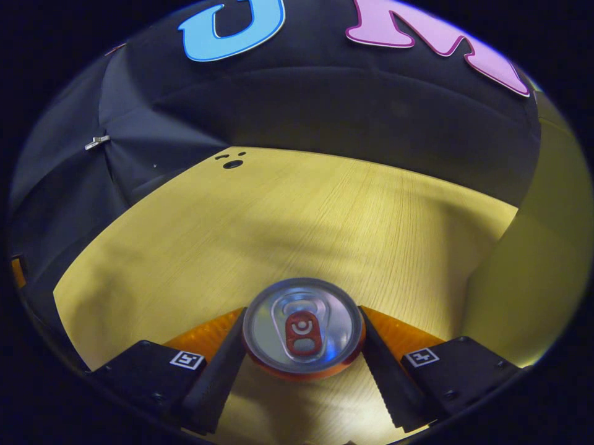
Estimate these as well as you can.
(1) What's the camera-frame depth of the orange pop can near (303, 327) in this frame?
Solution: 8.4 centimeters
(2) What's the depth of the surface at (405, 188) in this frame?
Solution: 35.8 centimeters
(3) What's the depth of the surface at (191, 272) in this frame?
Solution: 23.9 centimeters
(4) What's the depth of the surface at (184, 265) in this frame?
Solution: 24.9 centimeters
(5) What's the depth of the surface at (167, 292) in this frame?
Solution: 21.2 centimeters
